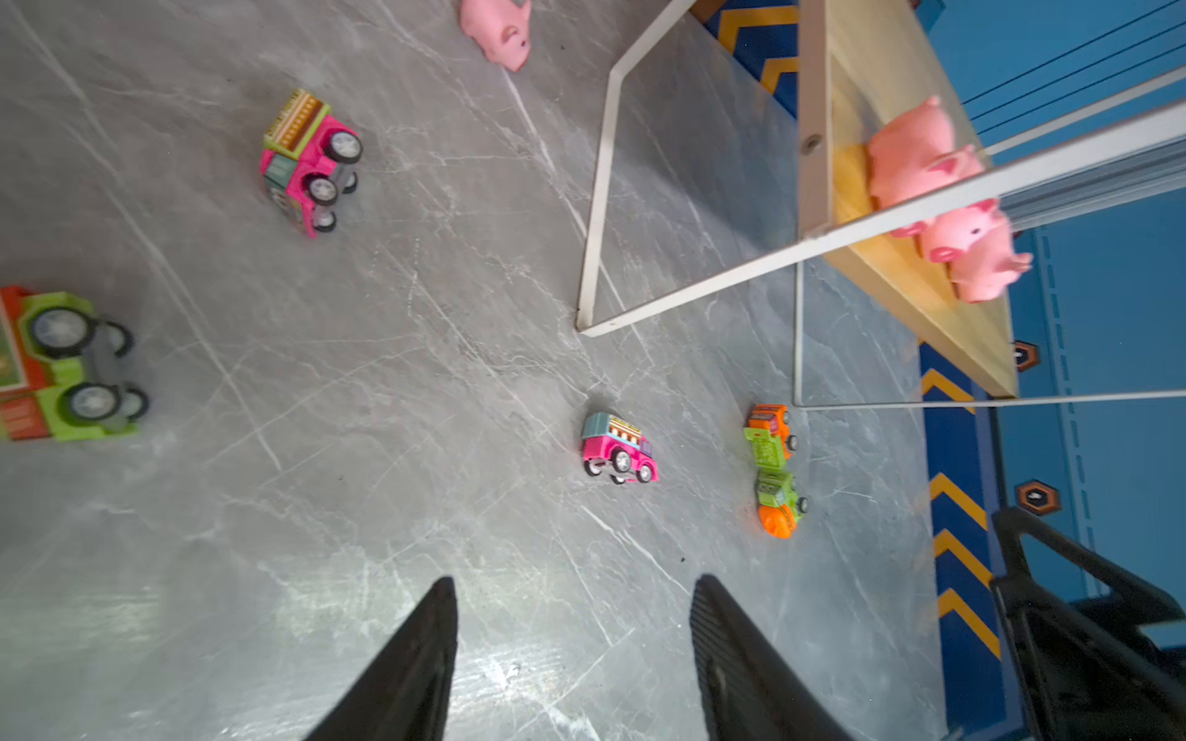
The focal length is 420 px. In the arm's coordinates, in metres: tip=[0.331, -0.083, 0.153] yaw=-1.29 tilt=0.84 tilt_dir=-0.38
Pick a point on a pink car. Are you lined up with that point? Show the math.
Pink car: pixel (615, 443)
Going straight down, the gripper lands at: (413, 512)
Offset right in the image ≈ 0.112 m
Offset up in the image ≈ 0.031 m
Image right, in the arm's axes = (cos(yaw), sin(yaw)) = (cos(-1.29), sin(-1.29)) = (0.277, -0.961)
Image up, in the arm's axes = (-sin(yaw), cos(yaw)) = (0.961, 0.277)
Move = offset right * image right + offset up * image up = 0.112 * (0.277, -0.961) + 0.031 * (0.961, 0.277) = (0.061, -0.099) m
Goal = tip + move = (0.331, -0.083) + (0.061, -0.099) = (0.392, -0.182) m
Distance to move = sqrt(0.061^2 + (-0.099)^2) = 0.116 m
Lined up (within 0.02 m)? 0.116 >= 0.02, so no
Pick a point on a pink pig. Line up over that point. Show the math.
Pink pig: pixel (500, 37)
Going straight down, the gripper lands at: (413, 512)
Offset right in the image ≈ 0.029 m
Offset up in the image ≈ 0.255 m
Image right, in the arm's axes = (cos(yaw), sin(yaw)) = (cos(-1.29), sin(-1.29)) = (0.277, -0.961)
Image up, in the arm's axes = (-sin(yaw), cos(yaw)) = (0.961, 0.277)
Move = offset right * image right + offset up * image up = 0.029 * (0.277, -0.961) + 0.255 * (0.961, 0.277) = (0.253, 0.043) m
Goal = tip + move = (0.331, -0.083) + (0.253, 0.043) = (0.584, -0.040) m
Distance to move = sqrt(0.253^2 + 0.043^2) = 0.257 m
Lined up before moving (within 0.02 m)? 0.257 >= 0.02, so no
